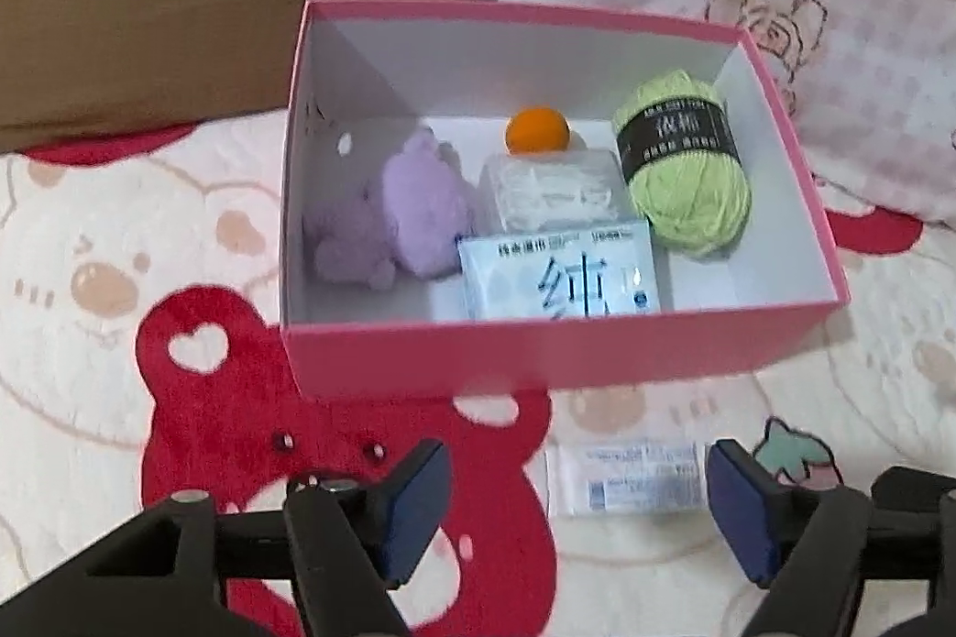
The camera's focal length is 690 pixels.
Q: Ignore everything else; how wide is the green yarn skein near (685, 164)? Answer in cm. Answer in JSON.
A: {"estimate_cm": 7.3}
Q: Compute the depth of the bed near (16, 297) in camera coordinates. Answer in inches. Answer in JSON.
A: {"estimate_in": 12.9}
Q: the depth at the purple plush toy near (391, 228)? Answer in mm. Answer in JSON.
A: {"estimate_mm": 377}
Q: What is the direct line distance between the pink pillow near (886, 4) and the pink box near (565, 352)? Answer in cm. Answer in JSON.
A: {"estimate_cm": 34.3}
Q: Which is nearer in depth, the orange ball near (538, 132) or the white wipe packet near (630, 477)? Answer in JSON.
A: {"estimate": "white wipe packet"}
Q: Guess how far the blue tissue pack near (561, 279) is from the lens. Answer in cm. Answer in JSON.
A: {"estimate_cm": 39.3}
